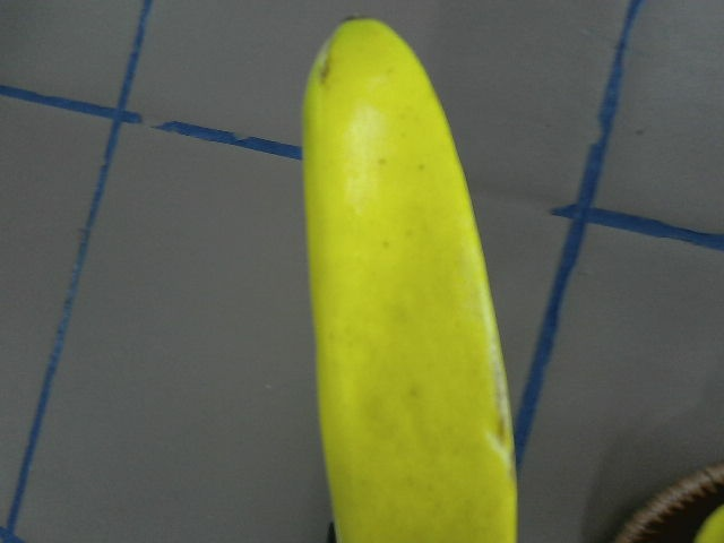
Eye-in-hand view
3D distance between the spot at [301, 413] and the spot at [114, 149]: 29.0 cm
farther from camera (the spot at [114, 149] vs the spot at [301, 413]): the spot at [114, 149]
camera range to the spot at [385, 77]: 15.4 cm
the spot at [385, 77]–the spot at [217, 330] distance: 31.1 cm
Euclidean the spot at [583, 191]–the spot at [476, 518]: 26.9 cm
viewer distance to the spot at [563, 363]: 33.3 cm
more remote of the spot at [583, 191] and the spot at [217, 330]: the spot at [217, 330]
